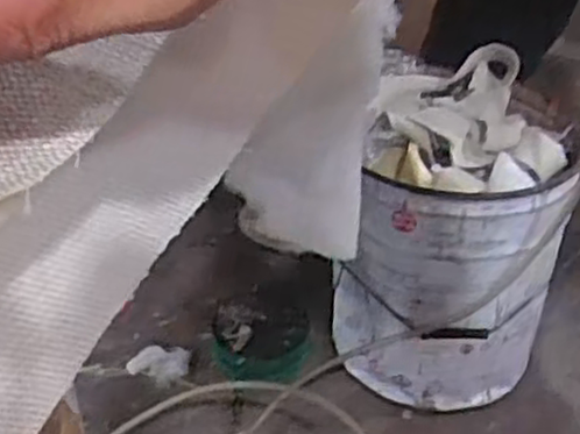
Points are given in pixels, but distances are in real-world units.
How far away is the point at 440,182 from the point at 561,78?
3.084 feet

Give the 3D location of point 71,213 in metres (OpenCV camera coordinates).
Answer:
(-0.065, -0.001, 0.253)

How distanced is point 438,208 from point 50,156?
726 mm

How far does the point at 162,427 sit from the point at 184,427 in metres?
0.028

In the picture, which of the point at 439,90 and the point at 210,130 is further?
the point at 439,90

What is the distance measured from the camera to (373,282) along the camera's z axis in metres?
1.008

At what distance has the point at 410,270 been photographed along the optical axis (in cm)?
95.8

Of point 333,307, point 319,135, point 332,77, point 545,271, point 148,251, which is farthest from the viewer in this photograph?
point 333,307

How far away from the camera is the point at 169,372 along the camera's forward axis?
1128 mm

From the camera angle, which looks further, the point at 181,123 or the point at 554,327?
the point at 554,327

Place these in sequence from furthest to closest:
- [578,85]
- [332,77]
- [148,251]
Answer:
[578,85] > [332,77] > [148,251]

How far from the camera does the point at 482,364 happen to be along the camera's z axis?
1056mm

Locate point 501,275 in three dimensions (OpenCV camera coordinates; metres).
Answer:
(0.230, 0.063, 0.934)

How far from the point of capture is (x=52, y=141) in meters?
0.208

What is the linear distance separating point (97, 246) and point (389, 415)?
88.5cm

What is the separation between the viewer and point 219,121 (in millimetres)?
314

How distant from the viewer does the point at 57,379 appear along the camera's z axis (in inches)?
9.59

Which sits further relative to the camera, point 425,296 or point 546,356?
point 546,356

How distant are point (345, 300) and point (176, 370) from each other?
0.241 meters

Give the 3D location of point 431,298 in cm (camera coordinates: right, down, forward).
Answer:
(15.9, 9.1, 96.5)

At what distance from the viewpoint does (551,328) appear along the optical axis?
123.4 centimetres

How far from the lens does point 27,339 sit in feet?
0.779

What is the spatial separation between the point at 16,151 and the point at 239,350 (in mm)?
958
